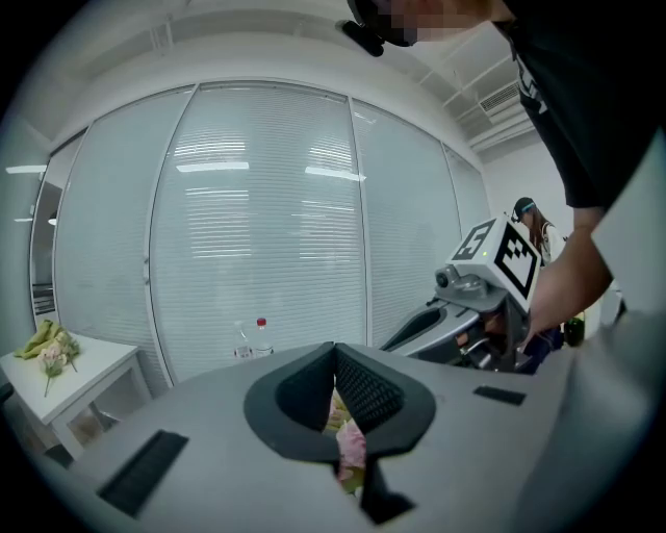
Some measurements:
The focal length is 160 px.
* **pixel 282,294 camera range:** 73 centimeters
* **direct distance pixel 263,203–pixel 278,240:** 20 centimeters
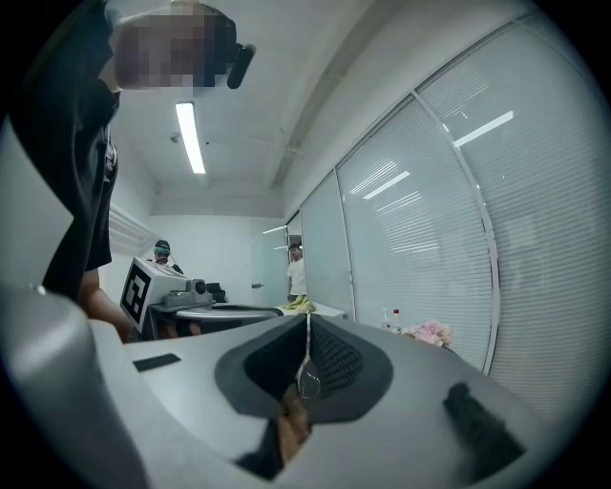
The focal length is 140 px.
* **pixel 294,153 camera range:** 264 centimeters
* **direct distance pixel 387,321–pixel 261,197:** 356 centimeters
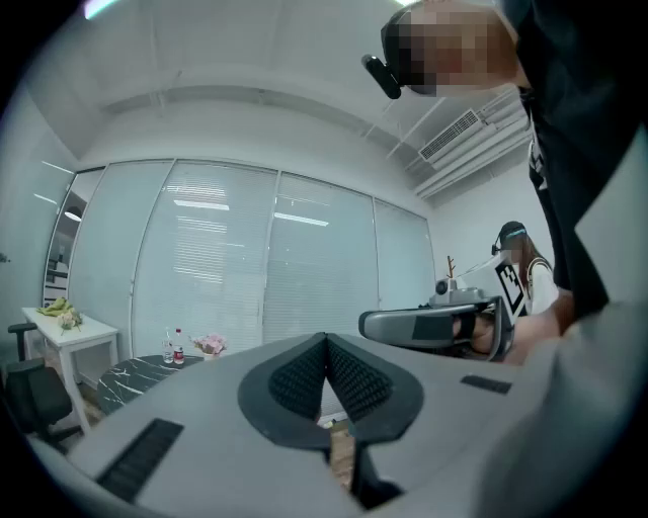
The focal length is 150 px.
* **pixel 403,296 camera range:** 161 centimeters
* **direct distance pixel 322,240–pixel 403,296:** 113 centimeters
